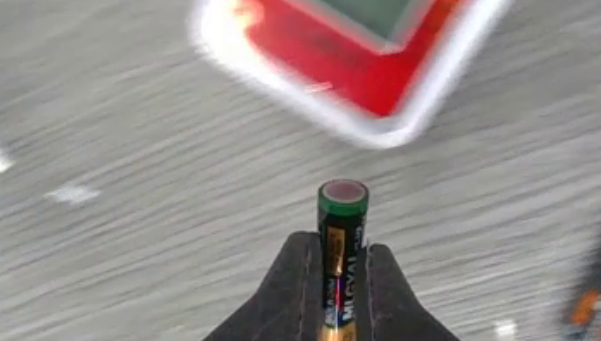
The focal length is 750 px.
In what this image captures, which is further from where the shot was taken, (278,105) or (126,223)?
(126,223)

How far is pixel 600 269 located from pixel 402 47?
7.8 centimetres

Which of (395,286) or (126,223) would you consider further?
(126,223)

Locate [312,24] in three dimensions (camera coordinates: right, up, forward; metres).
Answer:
(0.003, 0.030, 0.154)

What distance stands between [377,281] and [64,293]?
150 mm

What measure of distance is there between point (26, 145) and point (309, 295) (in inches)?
5.12

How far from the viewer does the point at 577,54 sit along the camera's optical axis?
15.7 centimetres

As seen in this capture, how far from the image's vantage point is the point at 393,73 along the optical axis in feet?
0.503

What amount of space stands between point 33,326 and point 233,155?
101 millimetres

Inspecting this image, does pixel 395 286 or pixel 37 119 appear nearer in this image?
pixel 395 286

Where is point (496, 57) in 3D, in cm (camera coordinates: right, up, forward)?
(4.4, 2.5, 16.3)

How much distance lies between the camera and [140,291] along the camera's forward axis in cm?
22.6

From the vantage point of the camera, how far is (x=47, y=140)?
0.680 ft

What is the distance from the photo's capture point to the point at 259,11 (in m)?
0.156

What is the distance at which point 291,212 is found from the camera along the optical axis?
197 millimetres

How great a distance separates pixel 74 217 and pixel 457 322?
112 mm

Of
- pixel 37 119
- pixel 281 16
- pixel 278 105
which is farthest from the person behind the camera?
pixel 37 119

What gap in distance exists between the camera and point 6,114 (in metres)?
0.207

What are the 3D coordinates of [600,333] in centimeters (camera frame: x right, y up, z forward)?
(7.6, -4.1, 18.2)

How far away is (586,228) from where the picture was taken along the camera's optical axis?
176 millimetres

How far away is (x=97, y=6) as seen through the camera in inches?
7.24

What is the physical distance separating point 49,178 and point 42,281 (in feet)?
0.127

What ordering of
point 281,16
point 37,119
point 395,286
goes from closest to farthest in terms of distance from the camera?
point 395,286 < point 281,16 < point 37,119
